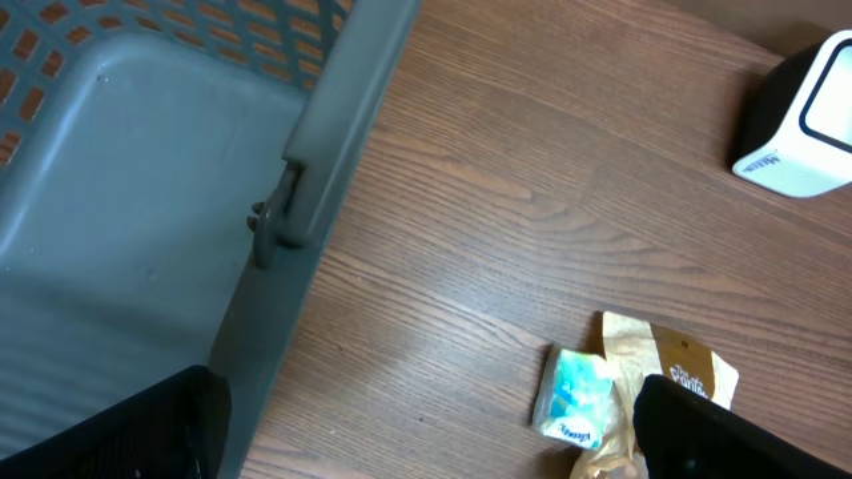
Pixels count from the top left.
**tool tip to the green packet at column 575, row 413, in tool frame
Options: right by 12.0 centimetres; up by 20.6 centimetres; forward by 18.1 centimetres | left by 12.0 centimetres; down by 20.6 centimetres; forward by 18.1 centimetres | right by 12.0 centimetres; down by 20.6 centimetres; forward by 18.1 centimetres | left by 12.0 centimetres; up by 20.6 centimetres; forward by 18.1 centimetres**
right by 12.0 centimetres; down by 20.6 centimetres; forward by 18.1 centimetres

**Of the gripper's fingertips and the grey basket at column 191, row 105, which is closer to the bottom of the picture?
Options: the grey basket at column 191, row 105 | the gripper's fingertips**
the gripper's fingertips

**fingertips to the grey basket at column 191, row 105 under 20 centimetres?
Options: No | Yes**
No

